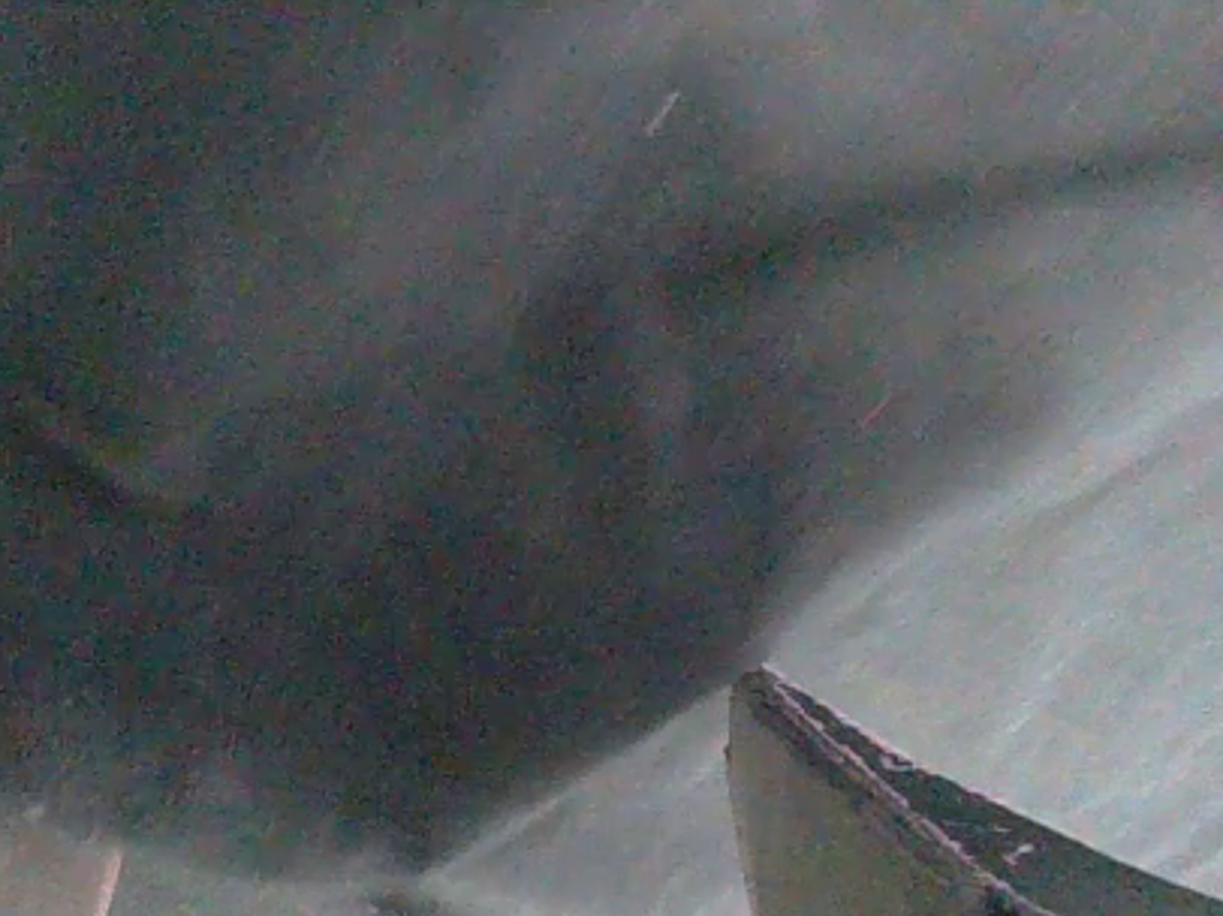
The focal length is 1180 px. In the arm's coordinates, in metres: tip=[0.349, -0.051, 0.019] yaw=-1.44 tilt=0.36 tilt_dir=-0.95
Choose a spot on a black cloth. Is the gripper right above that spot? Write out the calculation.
Black cloth: pixel (480, 269)
Where the gripper would land: (413, 650)
Gap right in the image ≈ 0.008 m
Gap up in the image ≈ 0.053 m
Image right, in the arm's axes = (cos(yaw), sin(yaw)) = (cos(-1.44), sin(-1.44)) = (0.130, -0.991)
Image up, in the arm's axes = (-sin(yaw), cos(yaw)) = (0.991, 0.130)
Move = gap right × image right + gap up × image up = 0.008 × (0.130, -0.991) + 0.053 × (0.991, 0.130) = (0.054, -0.001) m
New position = tip + move = (0.349, -0.051) + (0.054, -0.001) = (0.403, -0.052) m
Distance to move = √(0.054² + (-0.001)²) = 0.054 m
Lined up (within 0.02 m)? 0.054 ≥ 0.02, so no
